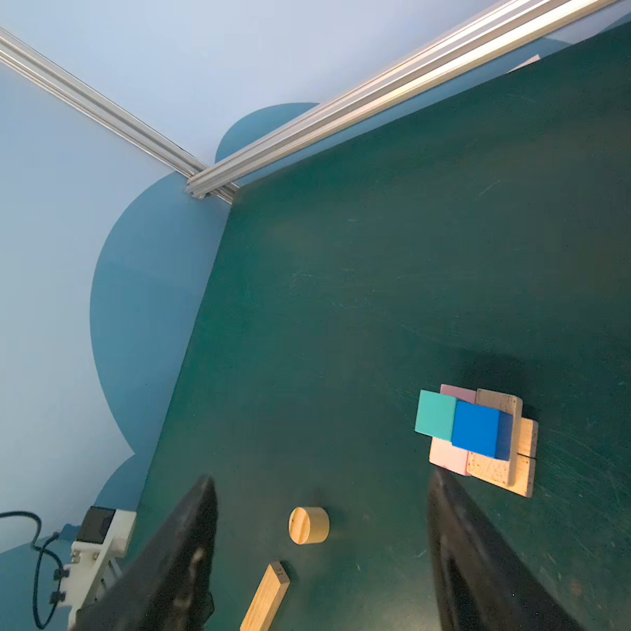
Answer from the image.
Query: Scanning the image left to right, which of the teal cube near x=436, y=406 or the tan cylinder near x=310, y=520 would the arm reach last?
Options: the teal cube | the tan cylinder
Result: the teal cube
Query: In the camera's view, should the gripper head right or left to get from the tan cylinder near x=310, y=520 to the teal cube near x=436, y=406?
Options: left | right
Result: right
